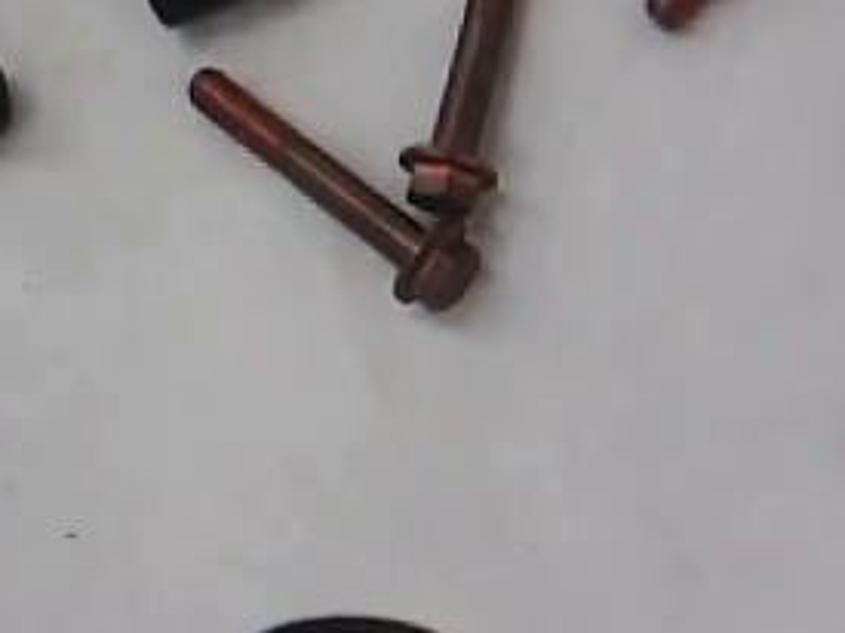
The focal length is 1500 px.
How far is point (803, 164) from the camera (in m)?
0.307
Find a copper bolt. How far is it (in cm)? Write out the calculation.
Position in the image: (434, 259)
Endpoints: (221, 131), (469, 285)
Size in the image = sqrt((469 - 221)^2 + (285 - 131)^2) = 292 px
Physical size ≈ 6.4 cm
Depth = focal length * physical size / size in the image = 1500 * 6.4 / 292 = 32.9 cm
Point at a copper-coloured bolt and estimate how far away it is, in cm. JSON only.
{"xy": [450, 170], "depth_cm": 30.5}
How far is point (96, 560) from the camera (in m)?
0.330
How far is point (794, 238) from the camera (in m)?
0.307
